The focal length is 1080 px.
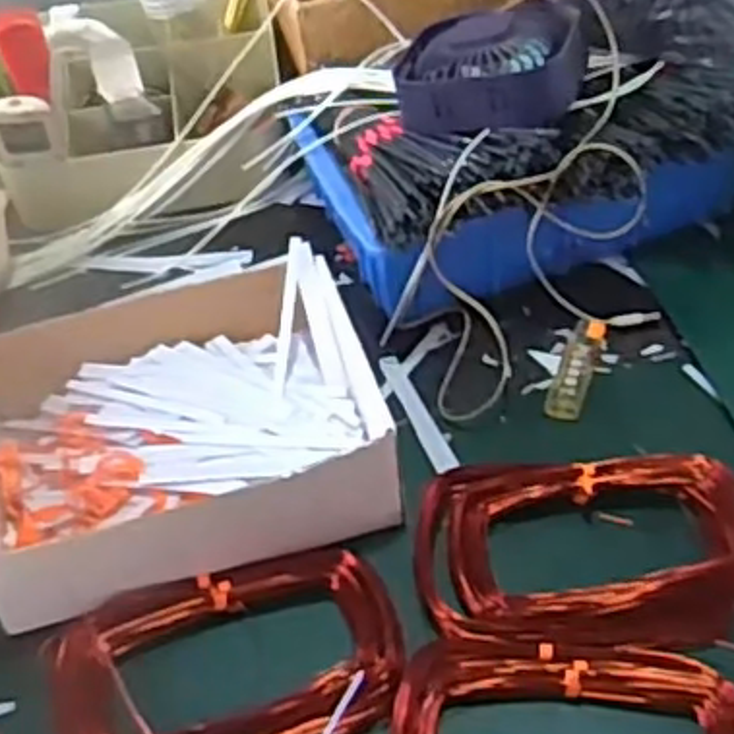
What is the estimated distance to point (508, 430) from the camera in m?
0.699

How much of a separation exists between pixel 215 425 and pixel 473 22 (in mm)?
324

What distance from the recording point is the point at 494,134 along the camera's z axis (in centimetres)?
70.1

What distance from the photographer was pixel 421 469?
68.2cm

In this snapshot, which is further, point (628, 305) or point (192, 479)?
point (628, 305)

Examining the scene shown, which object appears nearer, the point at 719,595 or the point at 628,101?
the point at 719,595

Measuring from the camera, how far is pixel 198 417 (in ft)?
2.247

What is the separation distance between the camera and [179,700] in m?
0.584

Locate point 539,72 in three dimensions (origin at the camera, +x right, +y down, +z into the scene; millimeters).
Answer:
(111, -190, 692)

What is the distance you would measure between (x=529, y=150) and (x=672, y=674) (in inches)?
12.52

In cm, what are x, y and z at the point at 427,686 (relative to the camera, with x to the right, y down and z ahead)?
(3.0, 16.2, 56.3)

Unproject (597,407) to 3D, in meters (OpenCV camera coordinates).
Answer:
(0.149, 0.026, 0.708)

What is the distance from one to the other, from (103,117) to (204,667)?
1.558 ft

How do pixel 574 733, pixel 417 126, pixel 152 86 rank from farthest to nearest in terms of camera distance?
pixel 152 86 → pixel 417 126 → pixel 574 733

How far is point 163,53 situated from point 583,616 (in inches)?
21.69

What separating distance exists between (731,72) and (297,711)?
0.516m

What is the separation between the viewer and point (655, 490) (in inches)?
25.41

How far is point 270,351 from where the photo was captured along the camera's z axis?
0.713 metres

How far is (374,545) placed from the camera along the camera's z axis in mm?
654

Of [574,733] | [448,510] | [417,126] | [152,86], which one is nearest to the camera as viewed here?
[574,733]

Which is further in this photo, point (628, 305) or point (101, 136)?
point (101, 136)

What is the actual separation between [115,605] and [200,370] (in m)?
0.172

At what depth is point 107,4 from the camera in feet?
2.946
